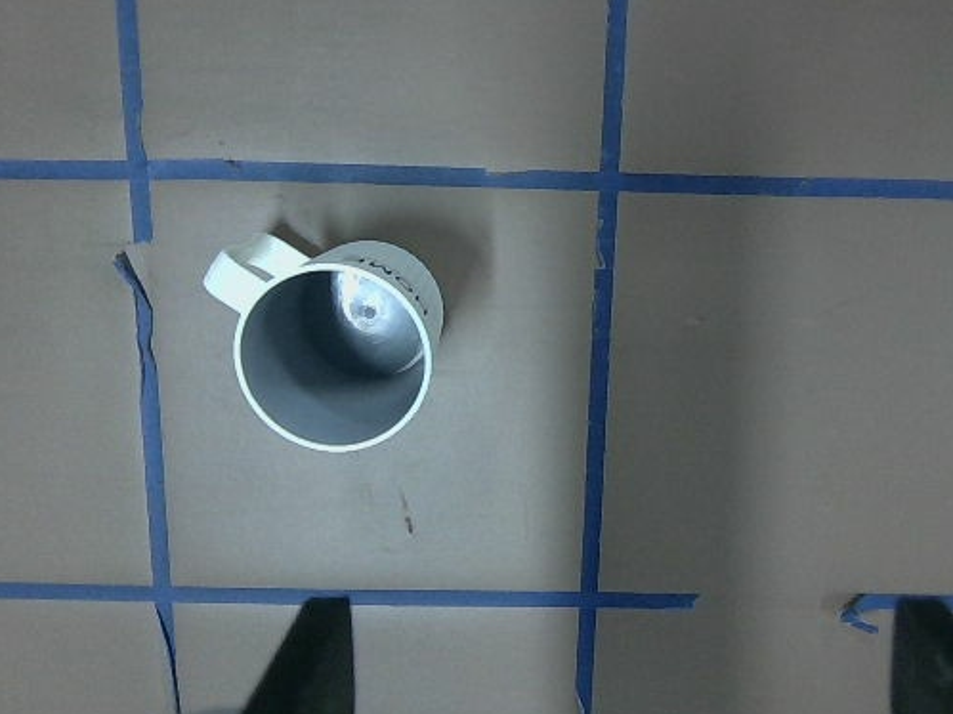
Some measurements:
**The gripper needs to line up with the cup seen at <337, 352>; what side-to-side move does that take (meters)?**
0.126 meters to the left

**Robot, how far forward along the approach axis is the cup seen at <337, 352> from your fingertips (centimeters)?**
around 30.7 centimeters

